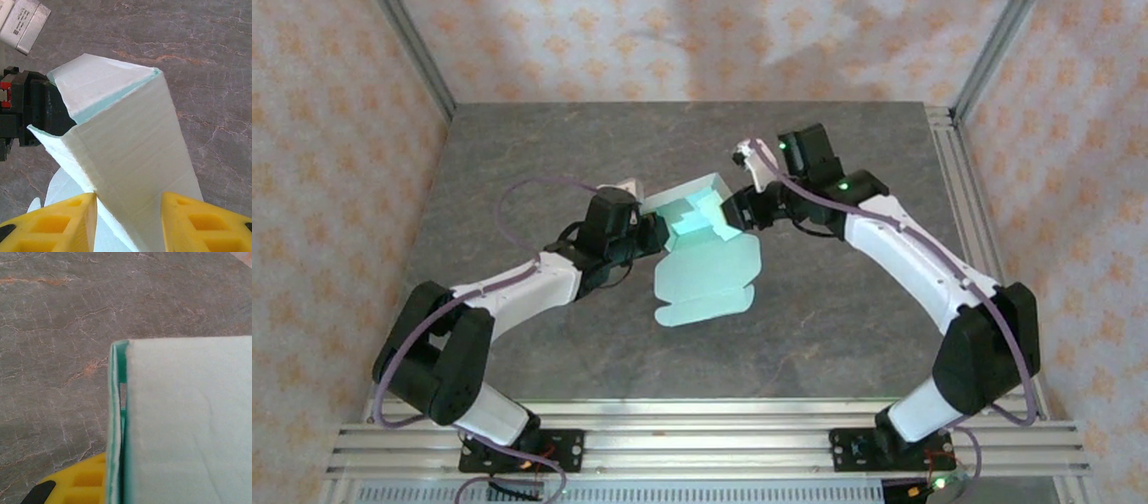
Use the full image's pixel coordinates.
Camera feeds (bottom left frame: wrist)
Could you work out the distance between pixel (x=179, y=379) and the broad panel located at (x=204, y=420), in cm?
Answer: 1.4 centimetres
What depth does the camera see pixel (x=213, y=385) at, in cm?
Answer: 6.4 centimetres
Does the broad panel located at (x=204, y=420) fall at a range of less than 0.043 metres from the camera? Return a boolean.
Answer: false
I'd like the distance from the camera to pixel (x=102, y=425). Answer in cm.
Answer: 20.5 centimetres
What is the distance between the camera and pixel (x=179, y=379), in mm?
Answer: 64 millimetres
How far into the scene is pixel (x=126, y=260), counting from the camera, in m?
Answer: 0.288 metres
